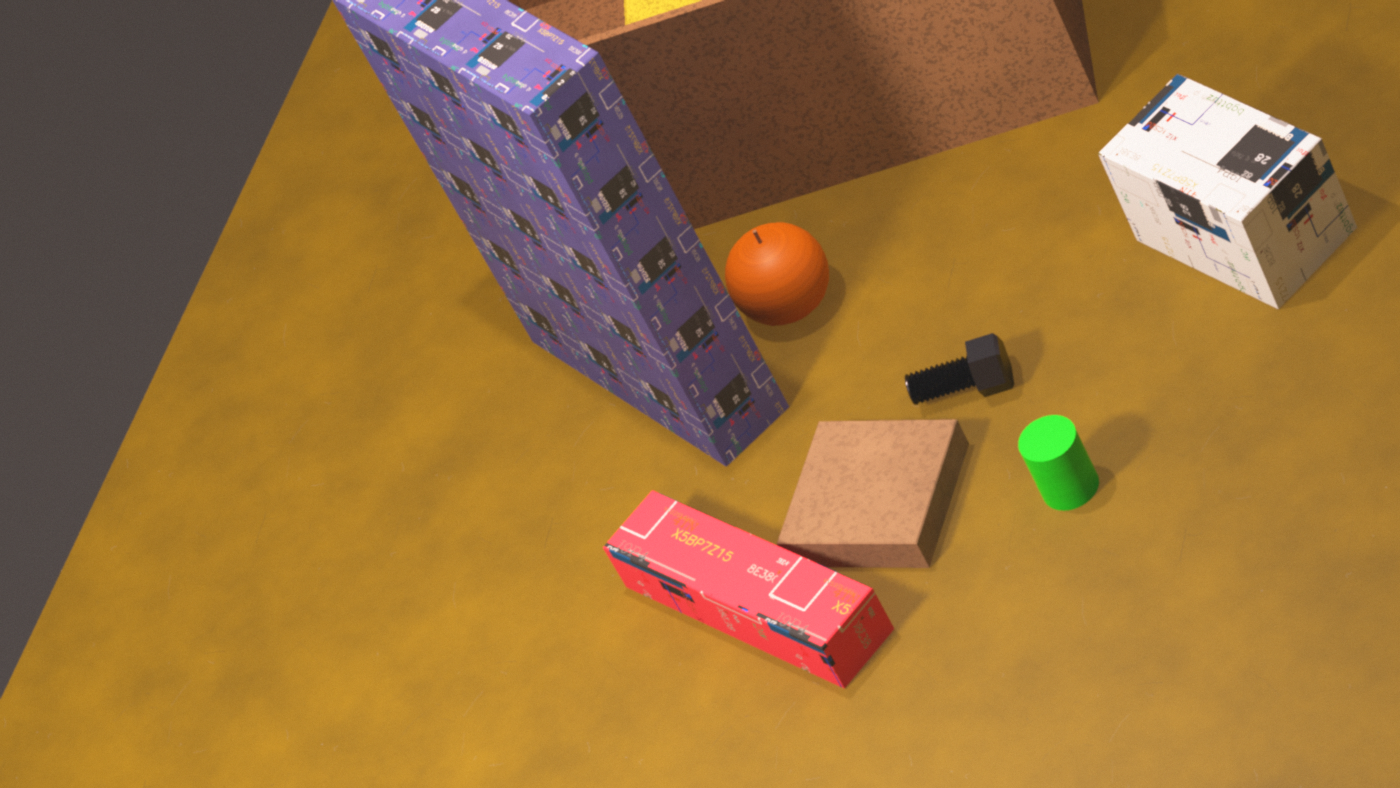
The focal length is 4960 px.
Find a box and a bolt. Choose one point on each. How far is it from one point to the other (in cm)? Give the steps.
Box: pixel (1228, 190), depth ≈ 284.3 cm
Bolt: pixel (965, 372), depth ≈ 290.7 cm
Gap in the image plane ≈ 18.0 cm
Depth gap = 290.7 - 284.3 = 6.4 cm
Straight-line distance = sqrt(gap in the image plane^2 + depth gap^2) = sqrt(18.0^2 + 6.4^2) = 19.1 cm
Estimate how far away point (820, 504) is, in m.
2.88
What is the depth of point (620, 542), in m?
2.89
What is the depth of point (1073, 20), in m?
3.05
